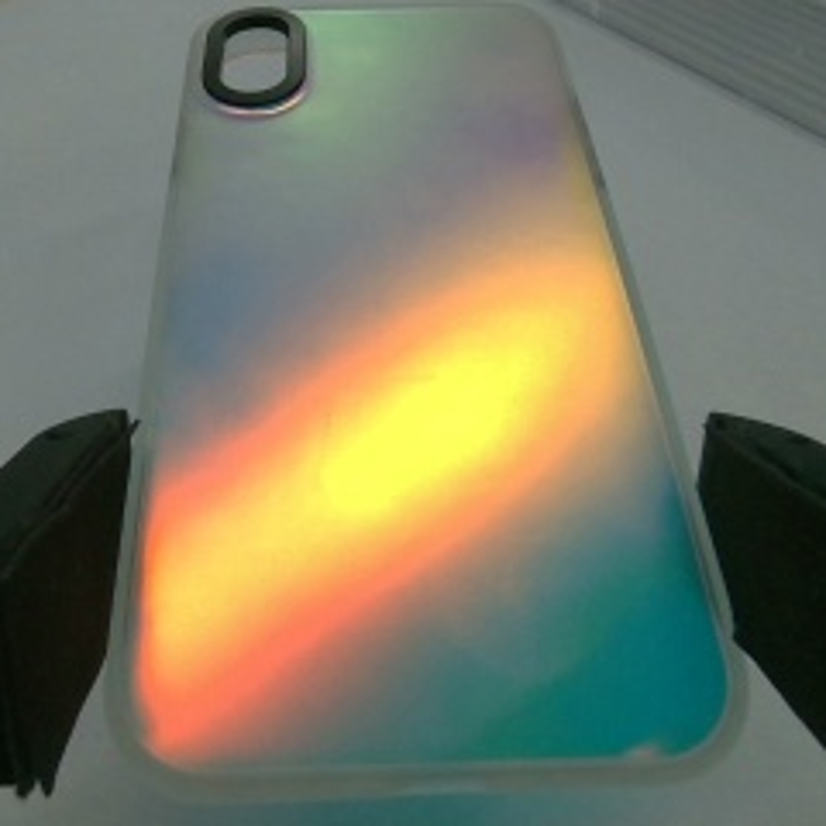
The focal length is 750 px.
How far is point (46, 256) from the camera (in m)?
0.219
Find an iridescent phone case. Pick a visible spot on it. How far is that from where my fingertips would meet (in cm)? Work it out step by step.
Where the fingertips would meet: pixel (398, 462), depth ≈ 11.4 cm
Iridescent phone case: pixel (421, 607), depth ≈ 8.4 cm
Ahead = object depth − fingertip depth = 8.4 − 11.4 = -3.0 cm
Right of the fingertips ≈ 0.0 cm
Down from the fingertips ≈ 1.4 cm
Total distance = √(ahead² + right² + down²) = √((-3.0)² + 0.0² + 1.4²) = 3.3 cm
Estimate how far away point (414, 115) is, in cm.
12.9
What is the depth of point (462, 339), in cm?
9.8
